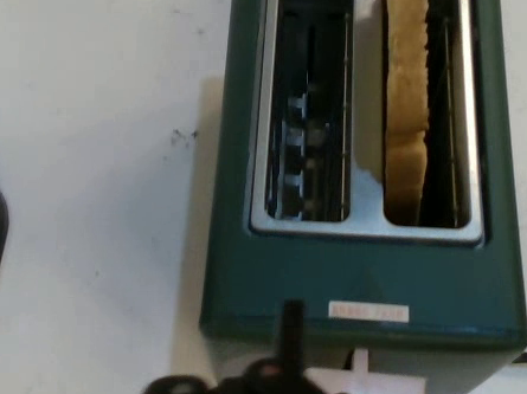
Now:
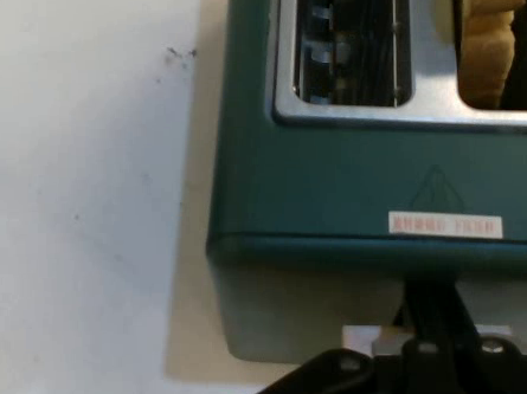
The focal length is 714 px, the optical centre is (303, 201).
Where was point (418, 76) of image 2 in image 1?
[355, 198]
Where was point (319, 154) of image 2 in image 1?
[282, 258]
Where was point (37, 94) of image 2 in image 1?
[65, 169]
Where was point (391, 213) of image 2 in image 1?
[331, 302]
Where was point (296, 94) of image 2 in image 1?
[267, 210]
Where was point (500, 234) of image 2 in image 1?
[407, 319]
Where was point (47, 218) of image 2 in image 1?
[73, 275]
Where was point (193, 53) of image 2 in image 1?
[194, 135]
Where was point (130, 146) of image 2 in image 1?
[141, 214]
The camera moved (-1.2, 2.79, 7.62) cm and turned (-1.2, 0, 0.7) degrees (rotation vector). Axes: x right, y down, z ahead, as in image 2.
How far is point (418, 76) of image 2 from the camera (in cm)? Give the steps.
Same point in image 1: (355, 198)
Lens distortion: small
With the camera's turn undone = (355, 198) rotated by (1.2, 0, -0.7) degrees = (355, 182)
Shift in y = 182 - 76 = 106 px
Pixels from centre = 182 - 201 = -19 px
Depth = (focal length * move down - pixels from centre * move ahead) / shift = (714 * 2.79 - (-19) * 7.62) / 106 = (1992.06 - (-144.78)) / 106 = 2136.84 / 106 = 20.2 cm
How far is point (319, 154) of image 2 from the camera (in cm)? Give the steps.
Same point in image 1: (282, 258)
Lens distortion: small
With the camera's turn undone = (282, 258) rotated by (1.2, 0, -0.7) degrees = (283, 243)
Shift in y = 243 - 154 = 89 px
Pixels from centre = 243 - 201 = 42 px
Depth = (focal length * move down - pixels from centre * move ahead) / shift = (714 * 2.79 - 42 * 7.62) / 89 = (1992.06 - 320.04) / 89 = 1672.02 / 89 = 18.8 cm
